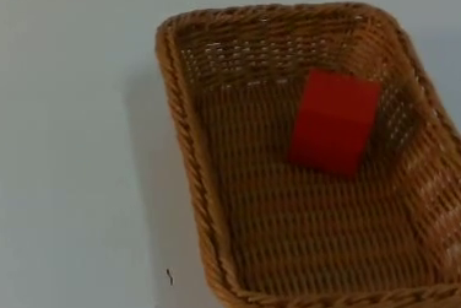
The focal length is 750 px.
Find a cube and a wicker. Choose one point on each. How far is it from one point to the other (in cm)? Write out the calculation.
Cube: pixel (336, 112), depth ~ 50.6 cm
Wicker: pixel (312, 253), depth ~ 49.9 cm
Offset across the image ~ 9.6 cm
Depth offset = 50.6 - 49.9 = 0.7 cm
Straight-line distance = sqrt(offset across the image**2 + depth offset**2) = sqrt(9.6**2 + 0.7**2) = 9.6 cm
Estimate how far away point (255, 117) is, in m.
0.591
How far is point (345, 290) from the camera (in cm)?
47.8
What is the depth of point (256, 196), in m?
0.536
